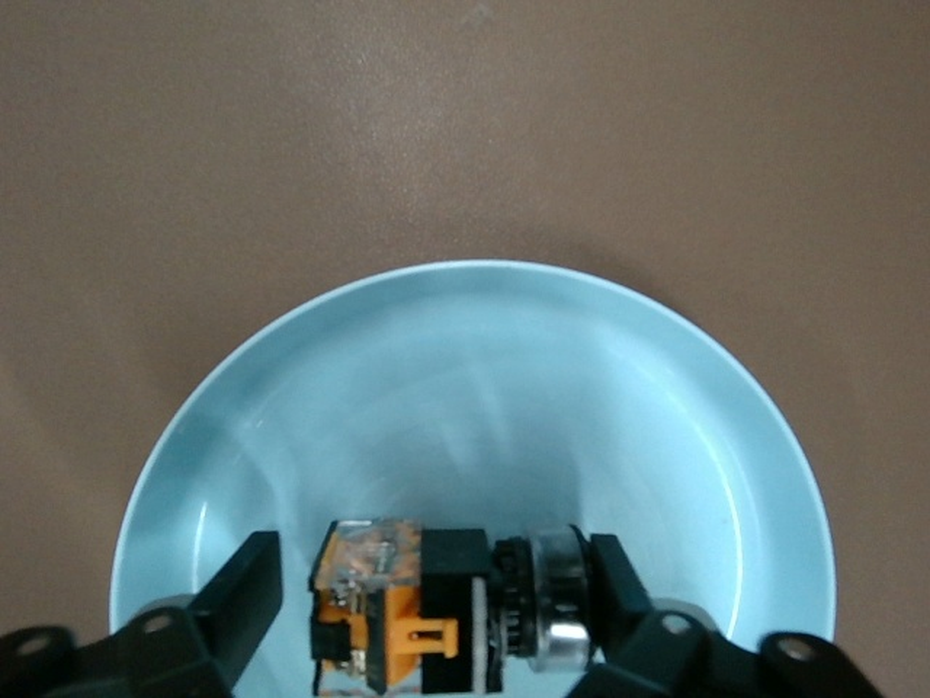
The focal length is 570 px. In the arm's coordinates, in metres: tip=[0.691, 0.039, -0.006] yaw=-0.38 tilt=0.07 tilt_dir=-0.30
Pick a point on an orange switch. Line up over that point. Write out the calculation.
Orange switch: at (422, 611)
Spot straight below the gripper: (434, 568)
Offset right in the picture ≈ -0.002 m
Offset up in the picture ≈ 0.006 m (as if seen from straight overhead; perspective puts the point's pixel below the landing spot)
Picture right, in the arm's axes = (cos(yaw), sin(yaw)) = (cos(-0.38), sin(-0.38)) = (0.929, -0.371)
Picture up, in the arm's axes = (-sin(yaw), cos(yaw)) = (0.371, 0.929)
Move = offset right · picture right + offset up · picture up = -0.002 · (0.929, -0.371) + 0.006 · (0.371, 0.929) = (0.000, 0.006) m
Goal = tip + move = (0.691, 0.039) + (0.000, 0.006) = (0.691, 0.045) m
Distance to move = √(0.000² + 0.006²) = 0.006 m
Already lined up (within 0.02 m)? 0.006 < 0.02, so yes
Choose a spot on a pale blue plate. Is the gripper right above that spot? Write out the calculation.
Pale blue plate: at (465, 378)
Spot straight below the gripper: (434, 568)
Offset right in the picture ≈ 0.010 m
Offset up in the picture ≈ 0.056 m
Picture right, in the arm's axes = (cos(yaw), sin(yaw)) = (cos(-0.38), sin(-0.38)) = (0.929, -0.371)
Picture up, in the arm's axes = (-sin(yaw), cos(yaw)) = (0.371, 0.929)
Move = offset right · picture right + offset up · picture up = 0.010 · (0.929, -0.371) + 0.056 · (0.371, 0.929) = (0.030, 0.048) m
Goal = tip + move = (0.691, 0.039) + (0.030, 0.048) = (0.721, 0.087) m
Distance to move = √(0.030² + 0.048²) = 0.057 m
Lined up (within 0.02 m)? 0.057 ≥ 0.02, so no
